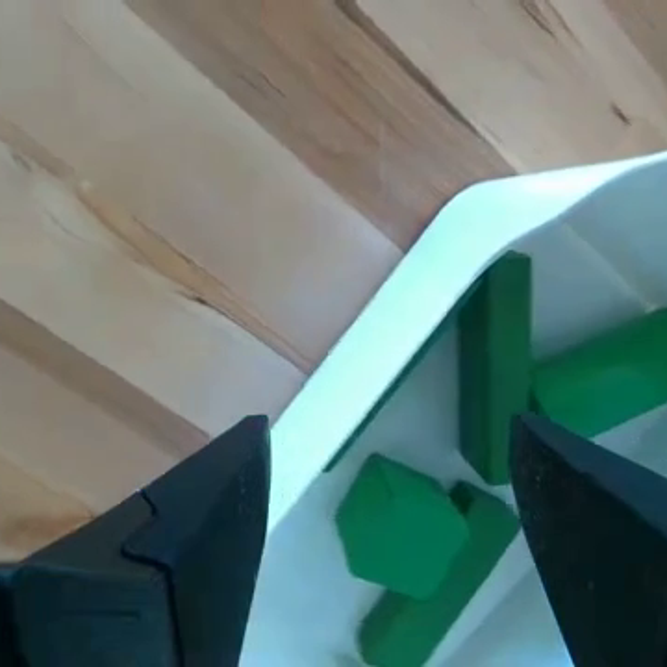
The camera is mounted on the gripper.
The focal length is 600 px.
Tell me whether the white tub near column 606, row 186 is left or right of the end effector.
a: left
b: right
b

What's the depth to the white tub near column 606, row 186?
a: 74 millimetres
b: 46 millimetres
c: 119 millimetres
c

Using the camera on the wrist, should the hand be nudged up or down to point right at the white tub near column 606, row 186?
a: down
b: up
b

